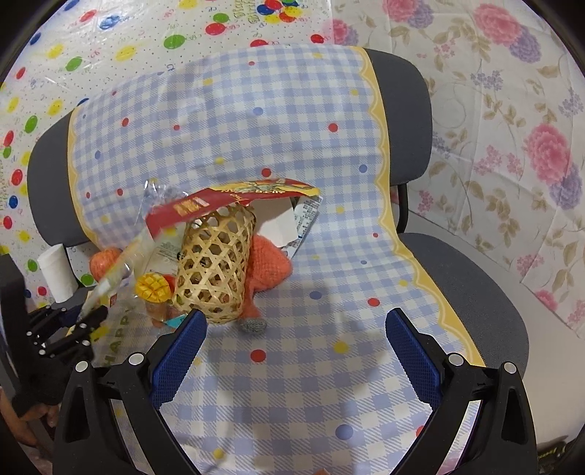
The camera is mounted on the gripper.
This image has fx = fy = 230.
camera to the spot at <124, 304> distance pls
It's roughly 27 centimetres from the lens.
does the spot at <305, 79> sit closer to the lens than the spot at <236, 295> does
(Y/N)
N
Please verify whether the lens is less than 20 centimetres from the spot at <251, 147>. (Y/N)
N
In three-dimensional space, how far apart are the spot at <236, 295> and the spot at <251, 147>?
About 22 centimetres apart.
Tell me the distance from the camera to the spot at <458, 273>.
I'd say 27 centimetres.
